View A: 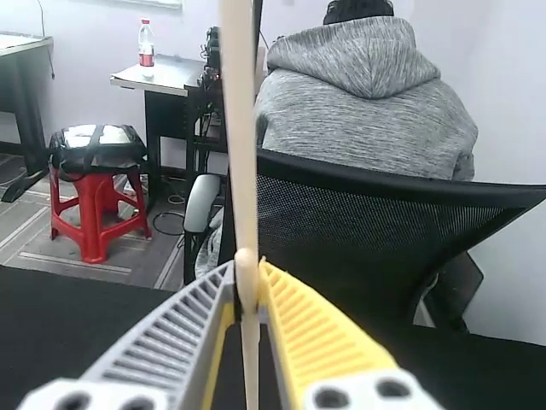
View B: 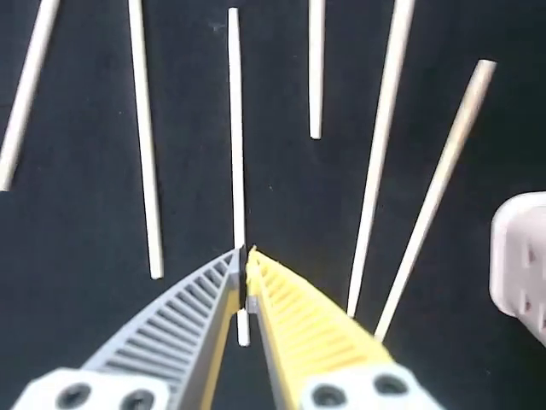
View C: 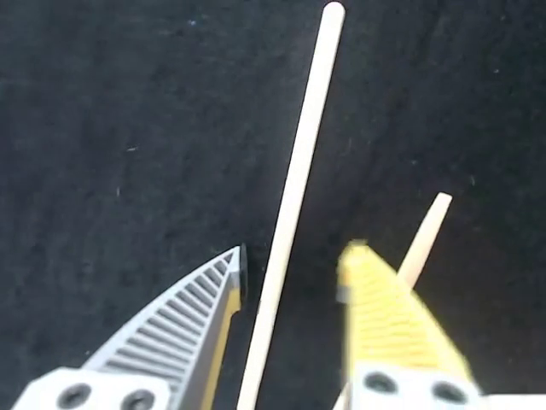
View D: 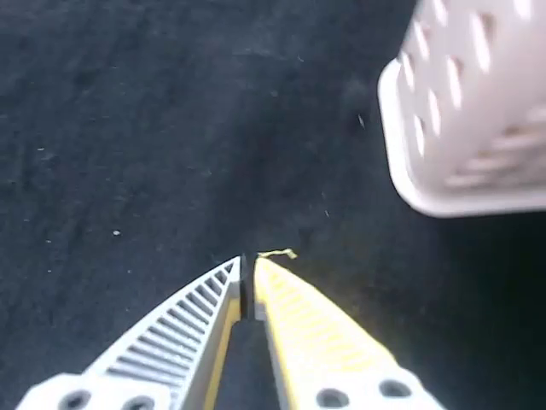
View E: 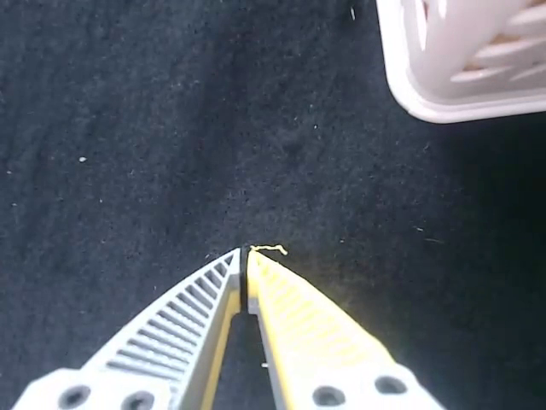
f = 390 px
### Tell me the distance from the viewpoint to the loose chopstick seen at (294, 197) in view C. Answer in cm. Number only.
12.5

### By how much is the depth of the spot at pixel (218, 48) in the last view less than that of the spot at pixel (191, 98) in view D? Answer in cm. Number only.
2.6

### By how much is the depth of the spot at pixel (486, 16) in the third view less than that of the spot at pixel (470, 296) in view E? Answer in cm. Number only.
2.1

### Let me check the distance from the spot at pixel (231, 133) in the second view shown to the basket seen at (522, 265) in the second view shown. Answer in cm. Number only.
16.7

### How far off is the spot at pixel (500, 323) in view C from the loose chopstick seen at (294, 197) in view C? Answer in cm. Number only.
8.4

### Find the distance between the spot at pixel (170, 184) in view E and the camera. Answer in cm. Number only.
14.6

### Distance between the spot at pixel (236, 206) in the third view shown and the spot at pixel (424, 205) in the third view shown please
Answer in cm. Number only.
6.1

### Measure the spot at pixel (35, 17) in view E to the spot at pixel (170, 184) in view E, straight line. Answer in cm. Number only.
8.9

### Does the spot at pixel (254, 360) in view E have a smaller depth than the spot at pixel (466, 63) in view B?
Yep

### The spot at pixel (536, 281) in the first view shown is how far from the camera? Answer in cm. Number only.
109.4

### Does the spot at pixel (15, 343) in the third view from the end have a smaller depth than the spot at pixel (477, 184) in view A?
Yep

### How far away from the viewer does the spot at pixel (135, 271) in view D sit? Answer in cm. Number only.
15.7

